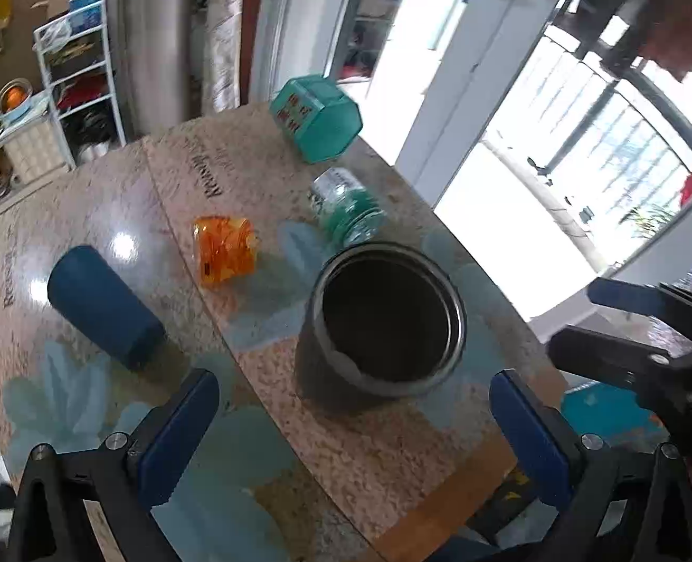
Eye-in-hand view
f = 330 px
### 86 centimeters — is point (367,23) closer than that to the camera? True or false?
False.

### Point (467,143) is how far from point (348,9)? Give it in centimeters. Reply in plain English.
Around 58.2 centimeters, point to point.

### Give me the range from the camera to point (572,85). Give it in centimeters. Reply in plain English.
Roughly 136.8 centimeters.

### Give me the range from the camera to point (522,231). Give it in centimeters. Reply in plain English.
About 168.8 centimeters.

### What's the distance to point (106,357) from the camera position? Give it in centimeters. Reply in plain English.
Roughly 24.2 centimeters from the viewpoint.

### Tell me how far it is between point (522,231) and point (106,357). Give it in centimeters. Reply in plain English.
My estimate is 195.4 centimeters.

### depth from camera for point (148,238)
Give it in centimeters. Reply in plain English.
Somewhere near 31.1 centimeters.

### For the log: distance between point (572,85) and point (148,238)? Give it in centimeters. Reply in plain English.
That's roughly 226.4 centimeters.

